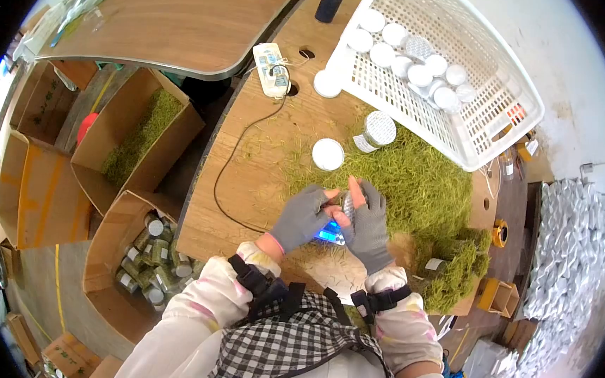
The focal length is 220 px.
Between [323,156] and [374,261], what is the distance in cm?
30.2

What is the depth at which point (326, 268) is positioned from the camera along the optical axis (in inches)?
21.42

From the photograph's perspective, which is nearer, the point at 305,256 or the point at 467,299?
the point at 305,256

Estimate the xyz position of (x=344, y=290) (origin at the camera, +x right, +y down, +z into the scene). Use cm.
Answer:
(11.7, 28.2, 54.8)

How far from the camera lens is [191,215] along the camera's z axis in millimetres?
480

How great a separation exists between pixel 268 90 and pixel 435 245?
0.722m

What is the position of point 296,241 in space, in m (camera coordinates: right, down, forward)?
(-0.010, 0.083, 0.341)

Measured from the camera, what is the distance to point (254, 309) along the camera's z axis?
360 mm

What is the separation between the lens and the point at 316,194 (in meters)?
0.365

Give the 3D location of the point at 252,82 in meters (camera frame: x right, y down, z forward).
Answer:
(-0.139, -0.300, 0.549)

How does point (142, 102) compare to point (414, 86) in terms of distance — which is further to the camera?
point (142, 102)

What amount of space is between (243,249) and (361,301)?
0.236 metres

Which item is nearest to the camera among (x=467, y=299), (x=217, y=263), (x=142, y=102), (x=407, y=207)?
(x=217, y=263)

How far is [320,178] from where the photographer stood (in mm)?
553

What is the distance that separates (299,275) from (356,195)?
27.2cm

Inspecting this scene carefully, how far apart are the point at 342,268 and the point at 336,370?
38.0 cm

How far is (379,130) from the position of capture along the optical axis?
0.476m

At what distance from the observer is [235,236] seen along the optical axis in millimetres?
500

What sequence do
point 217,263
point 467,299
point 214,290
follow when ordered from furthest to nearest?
point 467,299, point 217,263, point 214,290

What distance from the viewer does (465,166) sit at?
53.0 centimetres

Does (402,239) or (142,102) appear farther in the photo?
(142,102)

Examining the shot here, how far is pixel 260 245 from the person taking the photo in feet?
1.098

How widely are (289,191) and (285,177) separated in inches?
1.43
